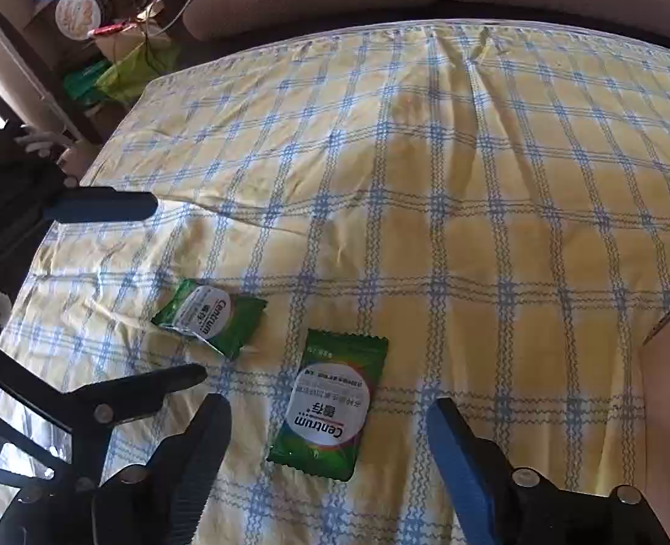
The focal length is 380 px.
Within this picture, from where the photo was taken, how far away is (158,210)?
226 mm

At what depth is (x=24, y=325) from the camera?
21.2 centimetres

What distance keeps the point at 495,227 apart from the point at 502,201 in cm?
1.7

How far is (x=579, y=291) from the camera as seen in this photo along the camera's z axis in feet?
0.439

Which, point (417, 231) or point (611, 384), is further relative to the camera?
point (417, 231)

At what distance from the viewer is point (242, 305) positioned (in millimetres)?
167

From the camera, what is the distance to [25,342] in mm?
203

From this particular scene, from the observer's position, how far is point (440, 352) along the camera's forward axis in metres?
0.134

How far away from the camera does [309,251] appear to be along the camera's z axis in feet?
0.567

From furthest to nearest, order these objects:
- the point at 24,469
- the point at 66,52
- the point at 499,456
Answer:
the point at 66,52, the point at 24,469, the point at 499,456

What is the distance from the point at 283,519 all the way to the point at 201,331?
0.295 feet

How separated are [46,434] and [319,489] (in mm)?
162

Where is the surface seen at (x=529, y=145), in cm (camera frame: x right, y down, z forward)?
(10.7, -7.2, 18.2)

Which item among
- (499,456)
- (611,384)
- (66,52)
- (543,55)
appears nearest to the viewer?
(499,456)

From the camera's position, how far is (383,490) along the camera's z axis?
0.371 feet

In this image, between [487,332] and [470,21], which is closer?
[487,332]

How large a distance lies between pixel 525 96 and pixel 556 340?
167 millimetres

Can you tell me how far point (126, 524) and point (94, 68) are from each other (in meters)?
1.549

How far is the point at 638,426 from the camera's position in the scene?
0.325ft

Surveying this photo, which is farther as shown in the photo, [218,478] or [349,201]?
[349,201]

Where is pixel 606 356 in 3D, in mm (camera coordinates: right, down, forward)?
(106, 30, 117)

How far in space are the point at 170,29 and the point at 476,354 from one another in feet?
3.549

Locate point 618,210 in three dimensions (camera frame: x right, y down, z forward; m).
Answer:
(0.142, -0.034, 0.149)
